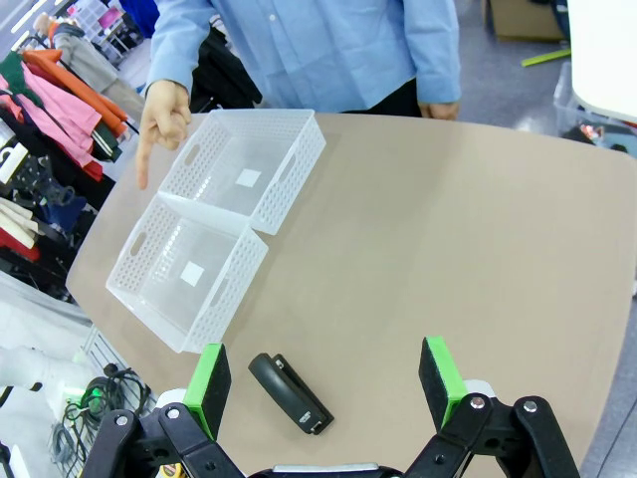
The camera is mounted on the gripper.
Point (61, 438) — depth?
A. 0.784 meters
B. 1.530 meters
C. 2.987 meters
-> A.
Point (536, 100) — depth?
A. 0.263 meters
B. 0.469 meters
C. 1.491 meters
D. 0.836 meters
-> C.
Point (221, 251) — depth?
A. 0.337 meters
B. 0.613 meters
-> B.
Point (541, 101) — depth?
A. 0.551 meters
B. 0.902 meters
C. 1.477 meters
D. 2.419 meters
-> C.
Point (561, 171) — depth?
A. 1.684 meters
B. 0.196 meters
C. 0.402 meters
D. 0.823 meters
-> C.
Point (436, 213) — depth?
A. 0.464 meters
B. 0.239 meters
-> A.
